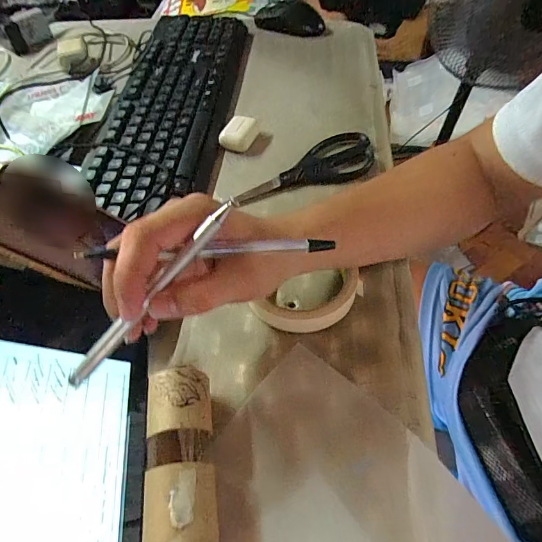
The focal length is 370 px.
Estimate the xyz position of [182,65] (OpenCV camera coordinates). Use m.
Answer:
(-0.123, -0.282, 0.517)

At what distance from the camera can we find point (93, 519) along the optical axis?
18.5 centimetres

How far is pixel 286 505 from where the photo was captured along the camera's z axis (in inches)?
9.07

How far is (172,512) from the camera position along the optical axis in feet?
0.630

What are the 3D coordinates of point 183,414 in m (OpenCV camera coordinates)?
(-0.054, 0.088, 0.226)

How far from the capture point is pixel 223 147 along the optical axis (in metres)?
0.447

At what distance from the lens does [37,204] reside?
282 mm

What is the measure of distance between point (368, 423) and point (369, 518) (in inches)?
2.19

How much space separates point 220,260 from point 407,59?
2.296 meters

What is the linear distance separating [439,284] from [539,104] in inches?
11.27

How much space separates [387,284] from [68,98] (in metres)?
0.464

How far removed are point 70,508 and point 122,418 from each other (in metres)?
0.051

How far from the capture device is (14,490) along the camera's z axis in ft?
0.572

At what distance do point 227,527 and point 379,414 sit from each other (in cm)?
12.1

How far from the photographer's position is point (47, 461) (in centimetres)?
18.9

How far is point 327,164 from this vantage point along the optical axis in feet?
1.364

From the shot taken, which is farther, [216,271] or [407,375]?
[407,375]

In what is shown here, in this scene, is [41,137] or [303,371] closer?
[303,371]

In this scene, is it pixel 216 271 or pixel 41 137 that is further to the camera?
pixel 41 137

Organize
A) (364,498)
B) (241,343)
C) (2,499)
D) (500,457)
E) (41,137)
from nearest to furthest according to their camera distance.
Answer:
(2,499)
(364,498)
(241,343)
(500,457)
(41,137)

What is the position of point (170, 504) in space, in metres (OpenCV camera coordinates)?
(-0.054, 0.125, 0.194)

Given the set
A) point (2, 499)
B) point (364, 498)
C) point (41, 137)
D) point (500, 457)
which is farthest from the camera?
point (41, 137)

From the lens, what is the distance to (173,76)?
49.9cm
